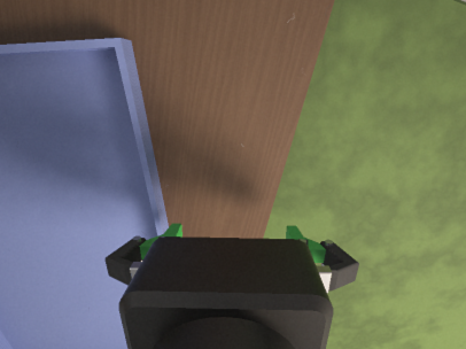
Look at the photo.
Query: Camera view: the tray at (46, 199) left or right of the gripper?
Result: left
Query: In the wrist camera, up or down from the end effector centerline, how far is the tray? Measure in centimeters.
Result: up 1.5
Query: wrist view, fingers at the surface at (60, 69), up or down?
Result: up
